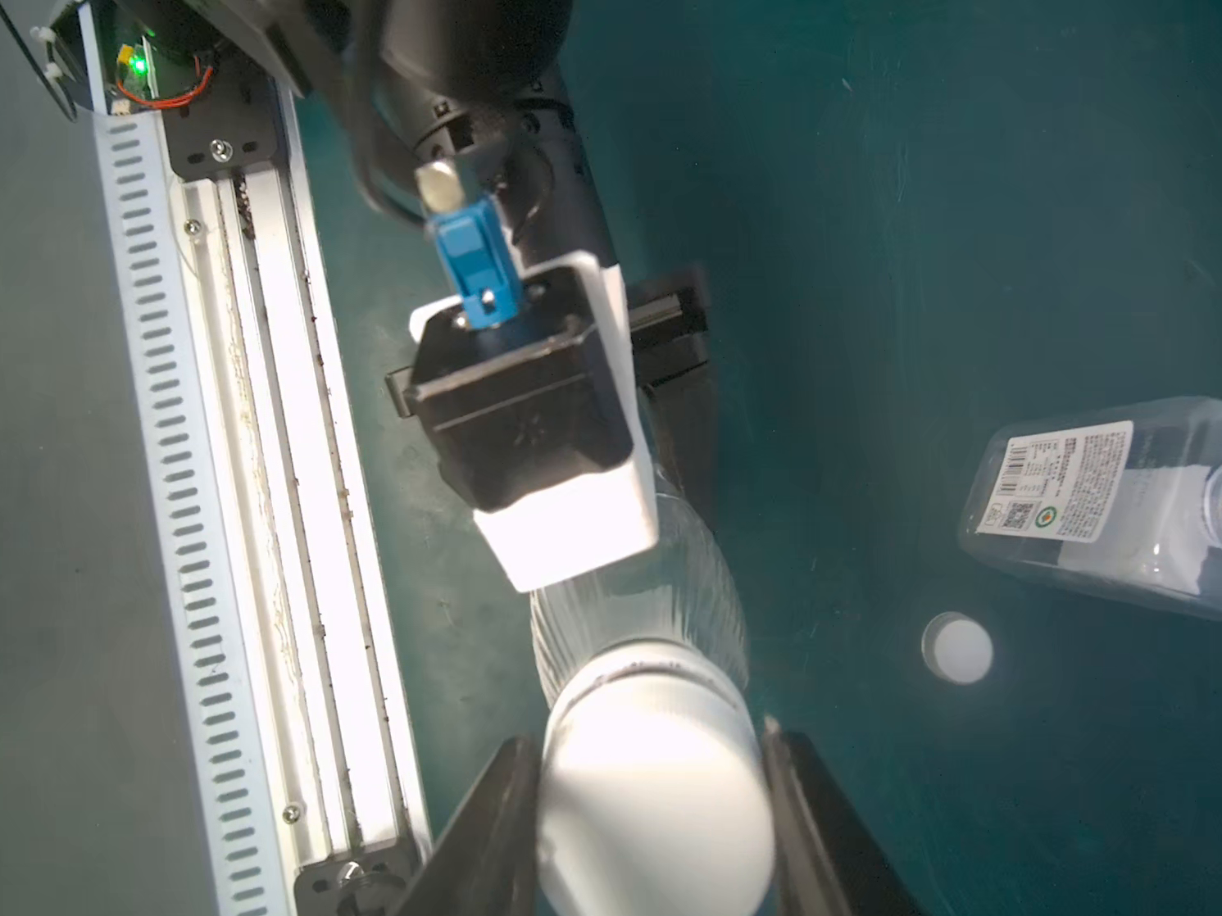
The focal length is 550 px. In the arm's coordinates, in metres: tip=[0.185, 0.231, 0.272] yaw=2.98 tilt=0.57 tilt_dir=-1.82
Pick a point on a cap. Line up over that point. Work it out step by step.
Cap: at (655, 836)
Where the gripper would land: (663, 776)
Error right in the image ≈ -0.002 m
Error up in the image ≈ -0.004 m
Image right, in the arm's axes = (cos(yaw), sin(yaw)) = (cos(2.98), sin(2.98)) = (-0.987, 0.161)
Image up, in the arm's axes = (-sin(yaw), cos(yaw)) = (-0.161, -0.987)
Move = error right × image right + error up × image up = -0.002 × (-0.987, 0.161) + (-0.004) × (-0.161, -0.987) = (0.003, 0.004) m
Target = tip + move = (0.185, 0.231) + (0.003, 0.004) = (0.188, 0.235) m
Length of the move = √(0.003² + 0.004²) = 0.005 m
Lined up to begin with (within 0.02 m)? 0.005 < 0.02, so yes
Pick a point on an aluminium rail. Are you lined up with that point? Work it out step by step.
Aluminium rail: at (254, 473)
Where the gripper would land: (663, 776)
Error right in the image ≈ -0.238 m
Error up in the image ≈ 0.069 m
Image right, in the arm's axes = (cos(yaw), sin(yaw)) = (cos(2.98), sin(2.98)) = (-0.987, 0.161)
Image up, in the arm's axes = (-sin(yaw), cos(yaw)) = (-0.161, -0.987)
Move = error right × image right + error up × image up = -0.238 × (-0.987, 0.161) + 0.069 × (-0.161, -0.987) = (0.224, -0.106) m
Target = tip + move = (0.185, 0.231) + (0.224, -0.106) = (0.409, 0.125) m
Length of the move = √(0.224² + (-0.106)²) = 0.248 m
Lined up (within 0.02 m)? 0.248 ≥ 0.02, so no
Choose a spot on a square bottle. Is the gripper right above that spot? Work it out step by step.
Square bottle: at (1124, 510)
Where the gripper would land: (663, 776)
Error right in the image ≈ 0.227 m
Error up in the image ≈ 0.046 m
Image right, in the arm's axes = (cos(yaw), sin(yaw)) = (cos(2.98), sin(2.98)) = (-0.987, 0.161)
Image up, in the arm's axes = (-sin(yaw), cos(yaw)) = (-0.161, -0.987)
Move = error right × image right + error up × image up = 0.227 × (-0.987, 0.161) + 0.046 × (-0.161, -0.987) = (-0.231, -0.009) m
Target = tip + move = (0.185, 0.231) + (-0.231, -0.009) = (-0.046, 0.222) m
Length of the move = √((-0.231)² + (-0.009)²) = 0.231 m
Lined up (within 0.02 m)? 0.231 ≥ 0.02, so no
